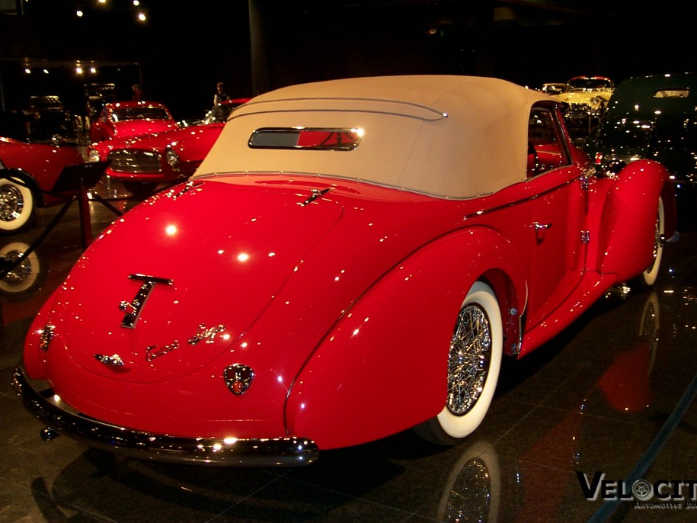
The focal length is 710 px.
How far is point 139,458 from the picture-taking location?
2500mm

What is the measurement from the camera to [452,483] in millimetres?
2916

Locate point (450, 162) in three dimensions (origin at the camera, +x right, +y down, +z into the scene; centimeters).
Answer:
(48, -47, 337)

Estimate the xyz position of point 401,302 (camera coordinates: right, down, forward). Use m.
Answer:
(0.20, 0.15, 2.69)

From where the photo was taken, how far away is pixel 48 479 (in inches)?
119

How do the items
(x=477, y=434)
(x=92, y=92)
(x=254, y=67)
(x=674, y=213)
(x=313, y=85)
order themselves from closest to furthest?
(x=477, y=434)
(x=313, y=85)
(x=674, y=213)
(x=254, y=67)
(x=92, y=92)

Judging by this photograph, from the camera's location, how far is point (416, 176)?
10.9ft

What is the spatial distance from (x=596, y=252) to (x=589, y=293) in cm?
36

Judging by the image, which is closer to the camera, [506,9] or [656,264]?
[656,264]

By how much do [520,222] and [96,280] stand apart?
2046 mm

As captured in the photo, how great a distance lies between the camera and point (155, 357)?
8.68ft

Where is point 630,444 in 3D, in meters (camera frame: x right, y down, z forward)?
(1.27, 0.83, 3.21)

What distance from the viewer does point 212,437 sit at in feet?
8.21

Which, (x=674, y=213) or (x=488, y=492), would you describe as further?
(x=674, y=213)

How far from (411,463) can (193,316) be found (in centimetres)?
118

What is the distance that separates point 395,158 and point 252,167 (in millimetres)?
833

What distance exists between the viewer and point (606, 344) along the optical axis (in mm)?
4469

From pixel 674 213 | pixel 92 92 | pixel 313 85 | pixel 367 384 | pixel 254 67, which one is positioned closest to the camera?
pixel 367 384

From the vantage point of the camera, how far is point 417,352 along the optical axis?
2.68 metres

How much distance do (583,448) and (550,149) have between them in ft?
9.07

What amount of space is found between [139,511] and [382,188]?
173 cm

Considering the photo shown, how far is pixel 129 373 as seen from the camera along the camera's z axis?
8.72 feet
